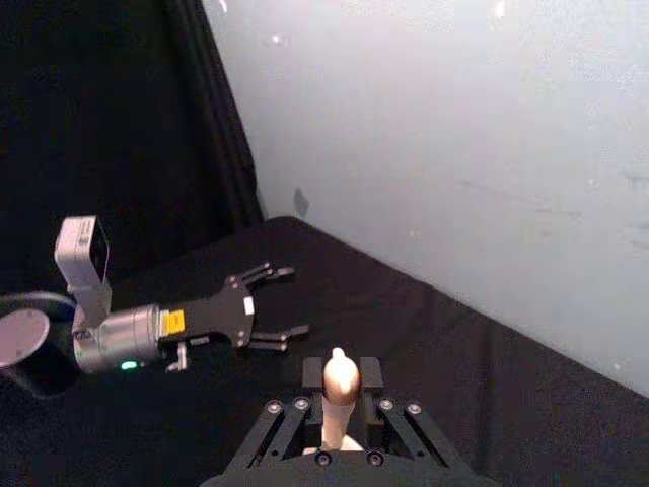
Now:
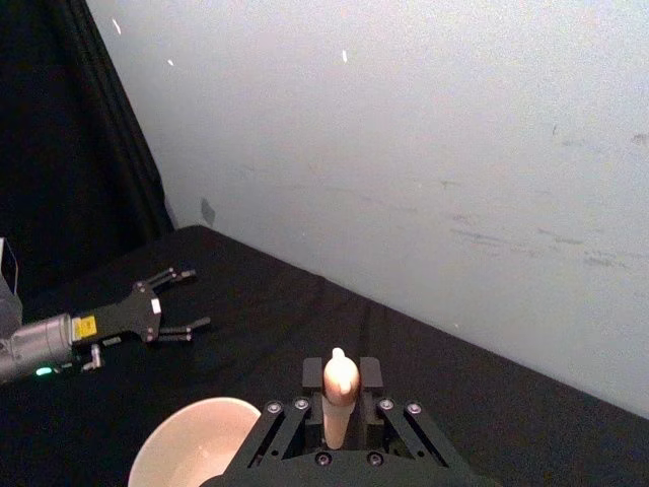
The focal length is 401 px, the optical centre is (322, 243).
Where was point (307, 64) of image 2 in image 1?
[440, 26]
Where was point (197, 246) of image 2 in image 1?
[288, 239]
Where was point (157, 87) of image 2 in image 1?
[257, 69]
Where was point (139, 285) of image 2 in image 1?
[231, 280]
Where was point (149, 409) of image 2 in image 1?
[233, 422]
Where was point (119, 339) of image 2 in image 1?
[207, 340]
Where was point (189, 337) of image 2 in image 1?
[283, 347]
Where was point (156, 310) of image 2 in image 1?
[249, 311]
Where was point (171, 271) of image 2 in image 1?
[267, 267]
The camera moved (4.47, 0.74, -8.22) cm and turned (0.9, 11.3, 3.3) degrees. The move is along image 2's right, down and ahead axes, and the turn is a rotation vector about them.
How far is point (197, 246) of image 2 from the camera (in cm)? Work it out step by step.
Match in image 1: (288, 239)
Lens distortion: small
Without the rotation = (288, 239) rotated by (-0.9, -11.3, -3.3) degrees = (206, 250)
Shift in x = 206 - 197 = 9 px, too small to triangulate
Depth by eye ≈ 87.5 cm
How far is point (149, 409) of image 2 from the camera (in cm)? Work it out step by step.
Match in image 1: (233, 422)
Lens distortion: small
Without the rotation = (233, 422) rotated by (-0.9, -11.3, -3.3) degrees = (156, 449)
Shift in y = 449 - 409 = 40 px
Pixels from centre = 449 - 243 = 206 px
Depth = (focal length · move down - pixels from centre · move ahead) / shift = (401 · 0.74 - 206 · (-8.22)) / 40 = (296.74 - (-1693.32)) / 40 = 1990.06 / 40 = 49.8 cm
